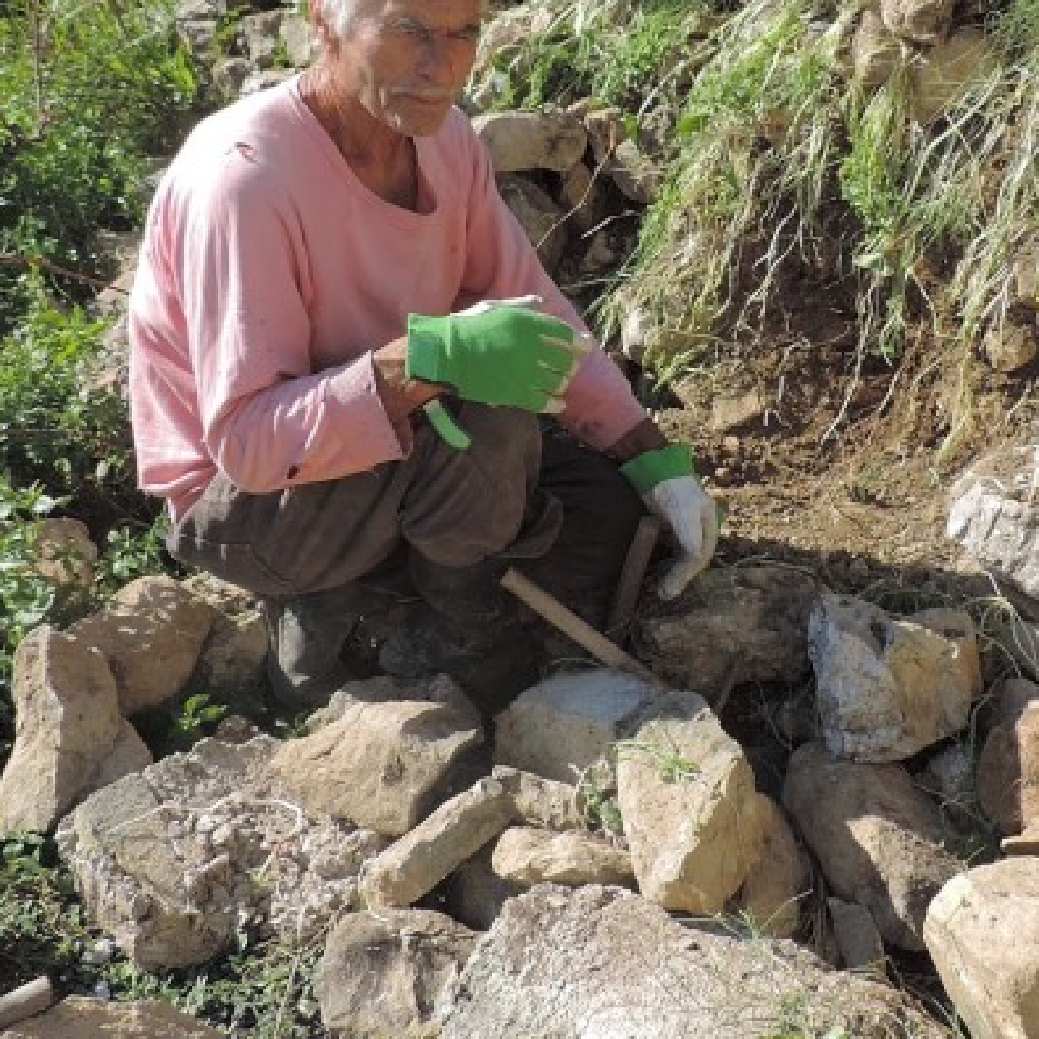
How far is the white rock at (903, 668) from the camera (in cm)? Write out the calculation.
Edge pixels: (813, 675), (981, 675)
True size: about 27.3 cm
Size in pixels = 981 - 813 = 168 px
Focal length: about 1780 px
Distance from the camera = focal length * true size / size in pixels = 1780 * 27.3 / 168 = 289.2 cm
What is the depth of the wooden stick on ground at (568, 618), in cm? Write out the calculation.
Edge pixels: (506, 571), (650, 681)
True size: about 31.0 cm
Size in pixels = sqrt((650 - 506)^2 + (681 - 571)^2) = 181 px
Distance from the camera = focal length * true size / size in pixels = 1780 * 31.0 / 181 = 304.9 cm
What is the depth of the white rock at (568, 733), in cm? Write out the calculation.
Edge pixels: (495, 762), (662, 688)
True size: about 30.1 cm
Size in pixels = sqrt((662 - 495)^2 + (762 - 688)^2) = 183 px
Distance from the camera = focal length * true size / size in pixels = 1780 * 30.1 / 183 = 292.8 cm
